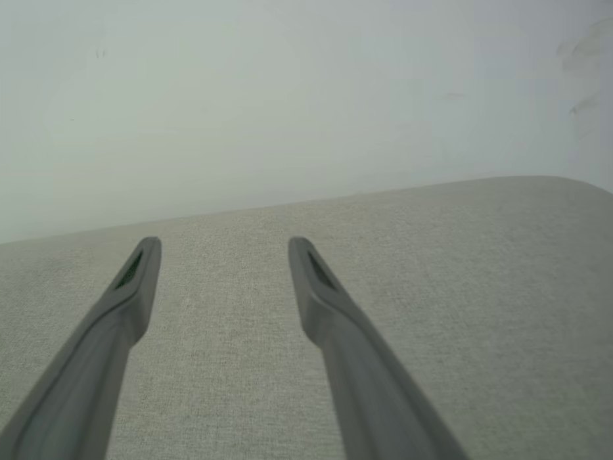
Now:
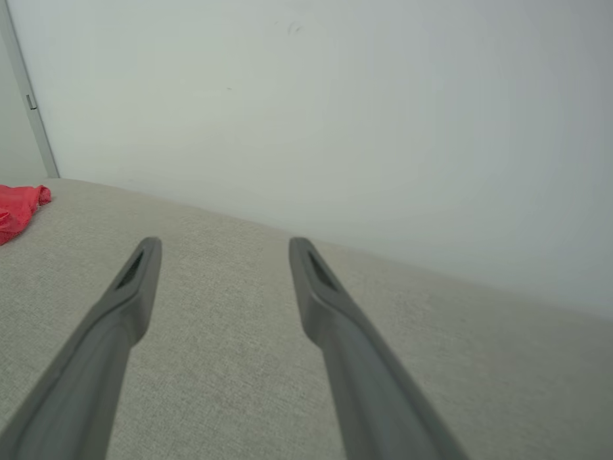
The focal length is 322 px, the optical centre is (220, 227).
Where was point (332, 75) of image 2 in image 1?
[149, 80]
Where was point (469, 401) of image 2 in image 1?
[292, 282]
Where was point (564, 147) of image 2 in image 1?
[336, 75]
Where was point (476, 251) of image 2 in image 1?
[319, 178]
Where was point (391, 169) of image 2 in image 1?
[229, 138]
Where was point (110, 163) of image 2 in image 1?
[0, 224]
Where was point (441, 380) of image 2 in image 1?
[273, 276]
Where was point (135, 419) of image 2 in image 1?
hidden
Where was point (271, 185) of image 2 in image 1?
[147, 188]
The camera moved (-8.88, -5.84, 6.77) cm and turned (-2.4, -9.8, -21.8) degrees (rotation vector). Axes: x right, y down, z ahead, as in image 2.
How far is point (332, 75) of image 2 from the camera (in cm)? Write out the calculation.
Same point in image 1: (149, 80)
Lens distortion: small
With the camera's turn undone = (149, 80) rotated by (2.4, 9.8, 21.8) degrees = (265, 59)
Disparity in x = 265 - 332 = -67 px
Pixels from centre = 265 - 220 = 45 px
Depth = (focal length × move right - pixels from centre × move ahead) / disparity = (322 × (-8.88) - 45 × 6.77) / (-67) = (-2859.36 - 304.65) / (-67) = -3164.01 / (-67) = 47.2 cm
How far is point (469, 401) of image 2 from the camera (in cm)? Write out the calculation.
Same point in image 1: (292, 282)
Lens distortion: too large to triangulate
Depth ≈ 23.3 cm
